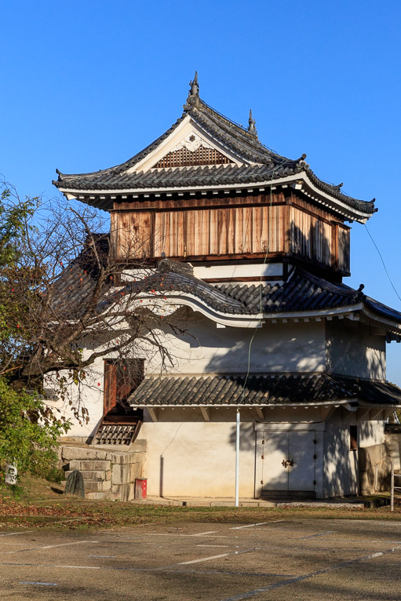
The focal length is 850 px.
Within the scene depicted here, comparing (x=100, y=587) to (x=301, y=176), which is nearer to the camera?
(x=100, y=587)

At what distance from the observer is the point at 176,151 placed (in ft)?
96.5

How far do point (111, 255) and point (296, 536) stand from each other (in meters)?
11.8

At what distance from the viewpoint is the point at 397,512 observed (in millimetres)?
20052

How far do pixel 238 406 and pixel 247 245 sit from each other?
19.2ft

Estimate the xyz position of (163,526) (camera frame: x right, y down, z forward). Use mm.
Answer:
(-721, 4426, 16544)

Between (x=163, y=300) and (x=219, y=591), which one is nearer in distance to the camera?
(x=219, y=591)

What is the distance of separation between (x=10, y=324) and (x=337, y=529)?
7.80 metres

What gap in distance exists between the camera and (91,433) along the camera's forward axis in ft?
89.4

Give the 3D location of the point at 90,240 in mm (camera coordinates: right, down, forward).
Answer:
(-3000, -1638, 23318)

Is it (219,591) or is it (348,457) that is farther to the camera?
(348,457)

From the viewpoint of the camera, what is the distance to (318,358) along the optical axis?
83.3 feet

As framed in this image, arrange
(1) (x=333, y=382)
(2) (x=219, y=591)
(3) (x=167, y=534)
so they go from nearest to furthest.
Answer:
(2) (x=219, y=591), (3) (x=167, y=534), (1) (x=333, y=382)

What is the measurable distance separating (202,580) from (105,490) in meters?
14.7

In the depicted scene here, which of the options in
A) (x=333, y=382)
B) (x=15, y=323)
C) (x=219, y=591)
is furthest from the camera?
(x=333, y=382)

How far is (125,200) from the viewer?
28969 mm

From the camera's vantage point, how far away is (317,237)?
97.4 feet

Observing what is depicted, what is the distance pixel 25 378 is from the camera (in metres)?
19.4

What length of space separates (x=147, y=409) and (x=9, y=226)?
431 inches

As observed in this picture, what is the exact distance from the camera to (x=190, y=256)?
2815cm

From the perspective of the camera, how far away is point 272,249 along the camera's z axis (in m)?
27.3

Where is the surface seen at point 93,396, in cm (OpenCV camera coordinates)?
(-347, 313, 2764)

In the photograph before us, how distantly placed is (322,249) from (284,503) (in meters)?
10.3
